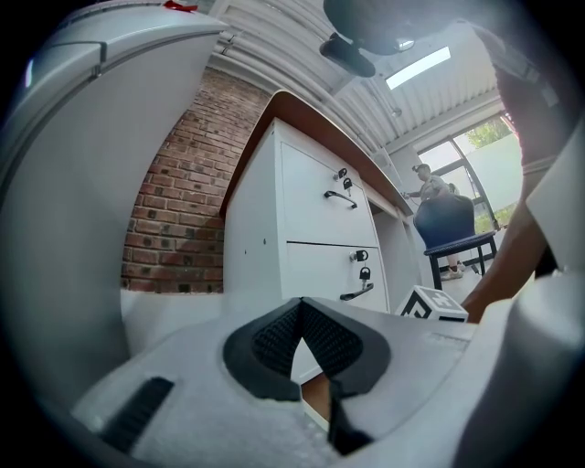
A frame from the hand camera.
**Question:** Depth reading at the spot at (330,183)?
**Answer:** 0.291m

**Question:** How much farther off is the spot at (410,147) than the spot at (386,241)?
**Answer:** 1.475m

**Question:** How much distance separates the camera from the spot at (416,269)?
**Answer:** 0.700m

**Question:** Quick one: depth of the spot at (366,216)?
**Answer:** 0.370m

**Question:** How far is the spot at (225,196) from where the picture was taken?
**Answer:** 0.520m

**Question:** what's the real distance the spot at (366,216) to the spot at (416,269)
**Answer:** 0.713m

